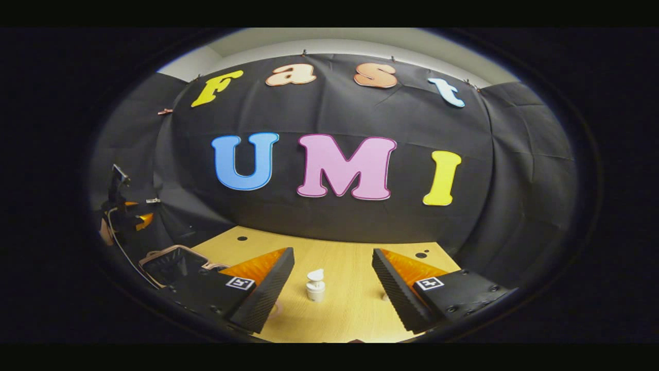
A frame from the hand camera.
Relative to the camera, point (402, 272) sits at a depth of 9.2 centimeters.
Point (433, 195) lies at roughly 60.2 centimeters from the camera.
The camera's distance to point (371, 213) comes out to 66.3 centimeters.
Along the camera's viewing axis, the small white pump bottle @ (315, 286) is 32.0 centimeters out.
The camera is separated from point (408, 112) by 49.7 centimeters.
Relative to the camera, point (261, 153) sits at a depth of 58.7 centimeters.
The camera's distance to point (440, 199) comes out to 60.4 centimeters.
